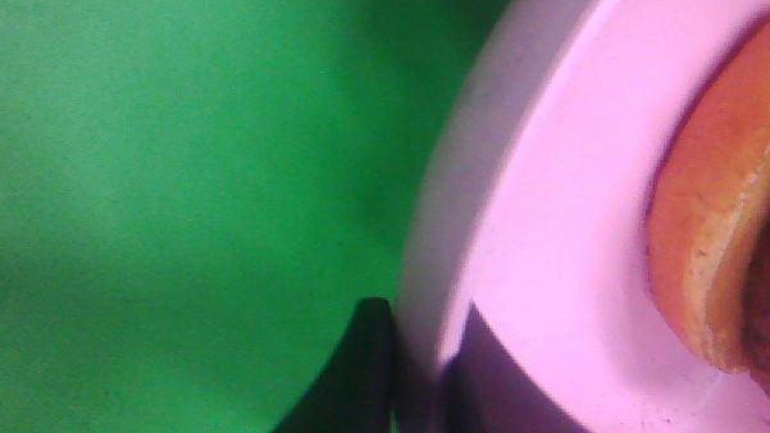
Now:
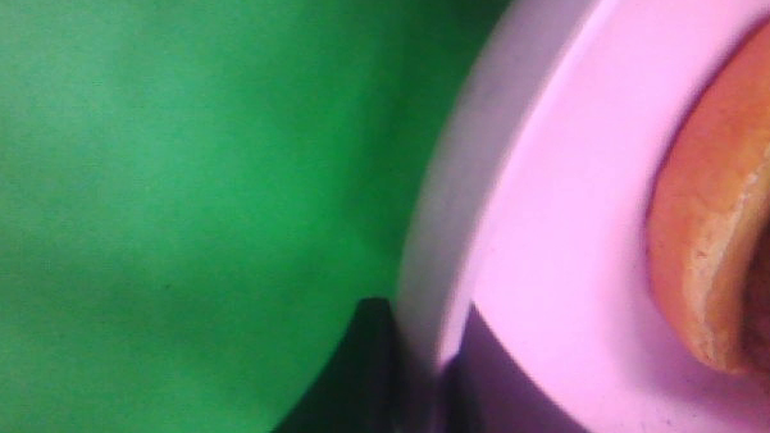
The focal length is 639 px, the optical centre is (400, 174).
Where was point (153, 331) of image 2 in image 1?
[312, 278]
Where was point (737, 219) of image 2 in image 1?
moved
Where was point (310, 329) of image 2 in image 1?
hidden
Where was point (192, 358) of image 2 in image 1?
[334, 305]
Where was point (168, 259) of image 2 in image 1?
[334, 218]
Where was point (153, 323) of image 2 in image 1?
[313, 271]
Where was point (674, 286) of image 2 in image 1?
moved
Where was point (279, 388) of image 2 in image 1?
hidden
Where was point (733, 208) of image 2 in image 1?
moved
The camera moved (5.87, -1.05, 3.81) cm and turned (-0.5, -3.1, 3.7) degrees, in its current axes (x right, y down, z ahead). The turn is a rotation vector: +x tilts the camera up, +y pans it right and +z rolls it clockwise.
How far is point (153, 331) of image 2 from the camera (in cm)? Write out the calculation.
In image 1: (312, 278)
Lens distortion: small
Without the rotation = (312, 278) rotated by (0.5, 3.1, -3.7) degrees = (354, 276)
Parallax in x = 354 - 153 = 201 px
Pixels from centre = 354 - 400 = -46 px
Depth = (focal length * move right - pixels from centre * move ahead) / parallax = (639 * 5.87 - (-46) * 3.81) / 201 = (3750.93 - (-175.26)) / 201 = 3926.19 / 201 = 19.5 cm
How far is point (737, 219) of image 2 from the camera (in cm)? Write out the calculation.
In image 1: it moved, so can't triangulate
Depth by eye: about 14.1 cm
